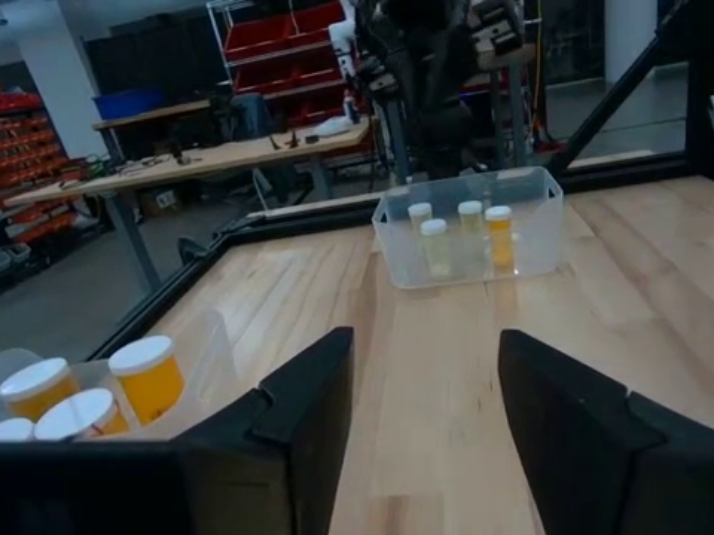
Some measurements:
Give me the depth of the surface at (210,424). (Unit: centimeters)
6.5 centimeters

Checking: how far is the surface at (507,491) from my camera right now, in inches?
10.7 inches

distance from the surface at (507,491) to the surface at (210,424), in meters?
0.256 meters

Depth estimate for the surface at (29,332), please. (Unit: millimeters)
2941 millimeters

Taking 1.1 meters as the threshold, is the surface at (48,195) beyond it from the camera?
yes

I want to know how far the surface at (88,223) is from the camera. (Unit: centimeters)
475.4 centimeters

